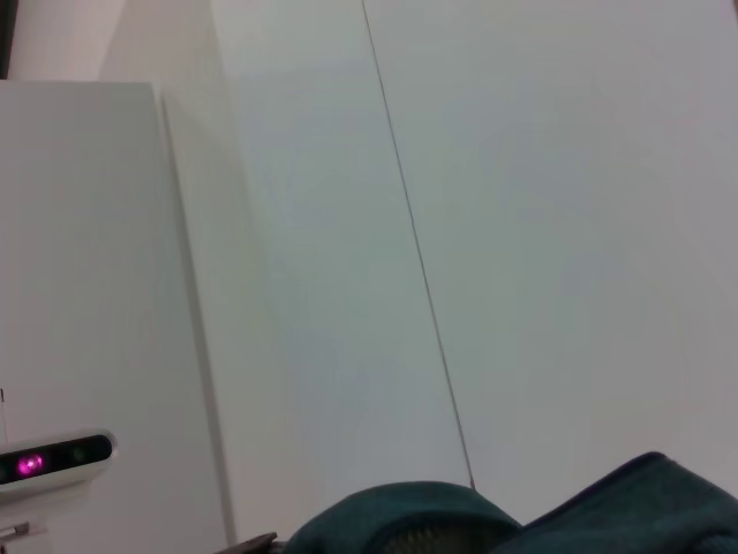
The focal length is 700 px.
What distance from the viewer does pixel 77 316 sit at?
133.6cm

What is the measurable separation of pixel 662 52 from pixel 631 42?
1.11 inches

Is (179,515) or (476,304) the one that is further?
(179,515)

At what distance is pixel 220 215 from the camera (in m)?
1.24

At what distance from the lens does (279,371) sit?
3.616 feet

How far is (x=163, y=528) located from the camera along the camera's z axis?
134.1 cm

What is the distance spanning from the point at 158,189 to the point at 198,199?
0.541ft

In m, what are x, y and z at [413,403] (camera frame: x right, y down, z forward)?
(0.042, 0.142, 0.803)

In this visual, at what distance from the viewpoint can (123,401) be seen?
134.6cm

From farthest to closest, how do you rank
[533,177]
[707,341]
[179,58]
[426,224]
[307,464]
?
[179,58] > [307,464] > [426,224] > [533,177] > [707,341]

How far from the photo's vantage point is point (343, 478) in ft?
3.14

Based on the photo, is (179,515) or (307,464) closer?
(307,464)

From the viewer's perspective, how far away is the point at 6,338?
1282 millimetres

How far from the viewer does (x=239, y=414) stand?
1277 millimetres

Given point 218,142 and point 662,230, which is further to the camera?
point 218,142

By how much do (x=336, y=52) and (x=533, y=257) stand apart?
0.39m

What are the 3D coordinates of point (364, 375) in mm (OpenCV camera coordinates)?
(-16, 122, 885)

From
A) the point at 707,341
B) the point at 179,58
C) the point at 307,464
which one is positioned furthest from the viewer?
the point at 179,58

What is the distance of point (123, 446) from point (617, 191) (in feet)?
3.60

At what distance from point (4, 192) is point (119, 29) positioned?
1.702 ft

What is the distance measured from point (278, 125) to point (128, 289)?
56.1cm

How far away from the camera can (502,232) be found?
66.2cm

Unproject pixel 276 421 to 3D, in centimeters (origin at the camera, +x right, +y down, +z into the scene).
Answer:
(-16.4, 23.0, 113.3)
